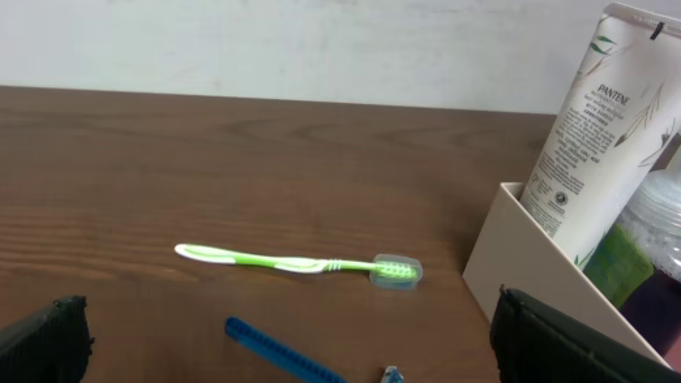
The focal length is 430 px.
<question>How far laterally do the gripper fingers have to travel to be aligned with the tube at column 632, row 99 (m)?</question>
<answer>0.179m to the right</answer>
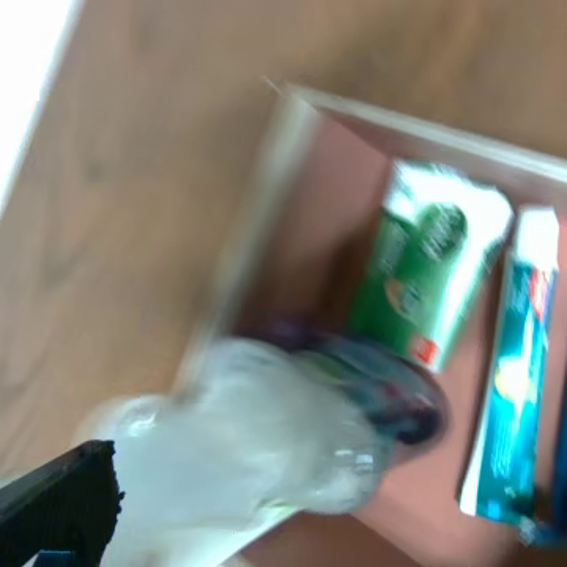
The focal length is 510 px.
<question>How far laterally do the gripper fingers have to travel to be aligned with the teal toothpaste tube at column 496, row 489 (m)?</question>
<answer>0.070m to the right</answer>
